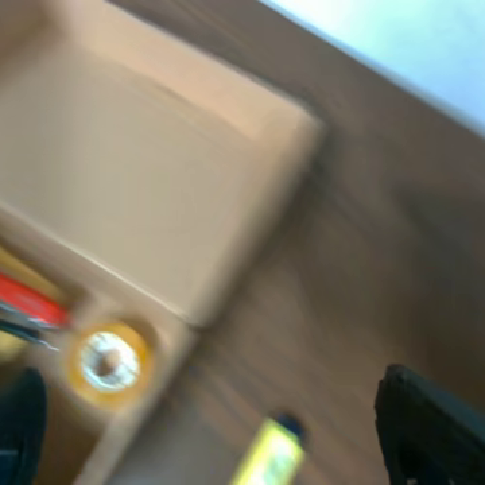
Q: Scanning the photo from the right edge inward, does the yellow tape roll @ (109,357) show up later than the yellow highlighter @ (274,457)?
A: yes
Q: Which of the yellow highlighter @ (274,457) or the yellow tape roll @ (109,357) sits with a smaller gap to the image's lower border?
A: the yellow highlighter
Q: To make space for a caption beside the yellow highlighter @ (274,457), away from the yellow tape roll @ (109,357), should the image be padded on the left or right edge?
A: right
